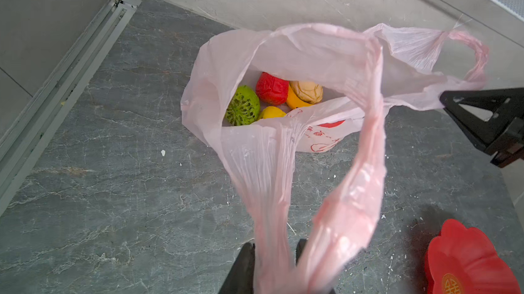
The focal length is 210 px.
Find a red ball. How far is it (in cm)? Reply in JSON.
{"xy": [271, 86], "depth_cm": 41.8}
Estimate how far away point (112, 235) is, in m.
0.28
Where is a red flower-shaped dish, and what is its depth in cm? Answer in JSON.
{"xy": [474, 291], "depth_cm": 44.9}
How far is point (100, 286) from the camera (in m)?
0.26
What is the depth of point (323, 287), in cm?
6.3
